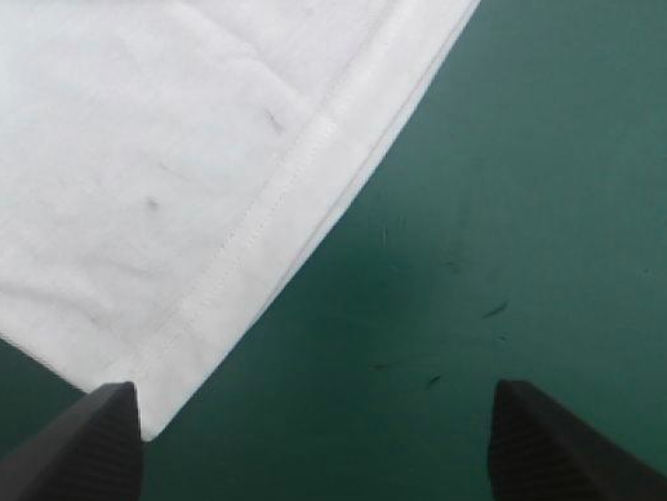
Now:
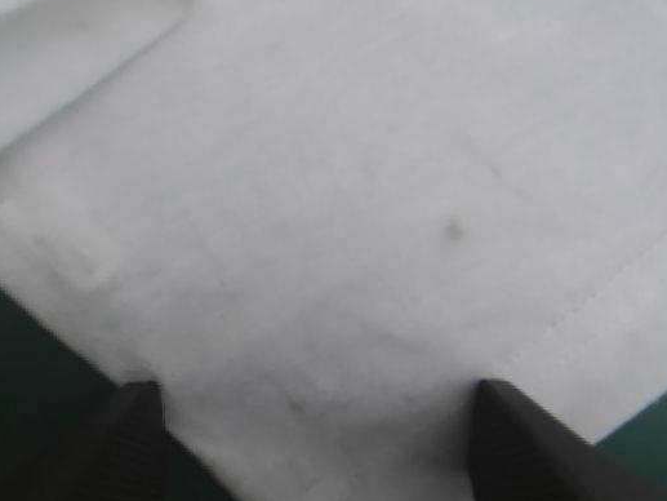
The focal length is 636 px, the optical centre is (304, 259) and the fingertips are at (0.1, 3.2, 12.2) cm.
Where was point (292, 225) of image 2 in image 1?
[65, 218]
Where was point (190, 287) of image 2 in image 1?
[17, 262]
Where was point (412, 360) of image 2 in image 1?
[151, 282]
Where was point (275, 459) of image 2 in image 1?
[87, 352]
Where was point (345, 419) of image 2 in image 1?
[123, 323]
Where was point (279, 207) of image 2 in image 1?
[56, 209]
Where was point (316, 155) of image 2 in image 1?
[68, 178]
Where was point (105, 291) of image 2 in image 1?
out of view
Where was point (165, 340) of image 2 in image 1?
[9, 293]
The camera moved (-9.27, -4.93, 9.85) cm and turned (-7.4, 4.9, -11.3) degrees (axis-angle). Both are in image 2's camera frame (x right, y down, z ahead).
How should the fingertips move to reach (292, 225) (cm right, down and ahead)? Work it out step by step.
Same point in image 1: (65, 218)
Lens distortion: small
Corrected for the turn = (65, 218) rotated by (7.4, -4.9, 11.3) degrees = (17, 77)
Shift in x = 17 - 292 = -275 px
Pixels from centre = 17 - 304 = -287 px
Depth = (focal length * move right - pixels from centre * move ahead) / shift = (636 * (-9.27) - (-287) * 9.85) / (-275) = (-5895.72 - (-2826.95)) / (-275) = -3068.77 / (-275) = 11.2 cm
Right of the camera = (x - centre x) * depth / focal length = (292 - 304) * 11.2 / 636 = -0.2 cm
Down from the camera = (y - centre y) * depth / focal length = (225 - 259) * 11.2 / 636 = -0.6 cm
From the fingertips = (right, down, depth) - fingertips = (-0.2, -0.6, 11.2) - (0.1, 3.2, 12.2) = (-0.3, -3.8, -1.0) cm
Between the fingers? no
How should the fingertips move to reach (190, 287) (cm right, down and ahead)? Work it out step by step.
Same point in image 1: (17, 262)
Lens distortion: small
Corrected for the turn = (17, 262) rotated by (7.4, -4.9, 11.3) degrees = (-42, 113)
Shift in x = -42 - 190 = -232 px
Pixels from centre = -42 - 304 = -346 px
Depth = (focal length * move right - pixels from centre * move ahead) / shift = (636 * (-9.27) - (-346) * 9.85) / (-232) = (-5895.72 - (-3408.1)) / (-232) = -2487.62 / (-232) = 10.7 cm
Right of the camera = (x - centre x) * depth / focal length = (190 - 304) * 10.7 / 636 = -1.9 cm
Down from the camera = (y - centre y) * depth / focal length = (287 - 259) * 10.7 / 636 = 0.5 cm
From the fingertips = (right, down, depth) - fingertips = (-1.9, 0.5, 10.7) - (0.1, 3.2, 12.2) = (-2.0, -2.7, -1.5) cm
Between the fingers? no
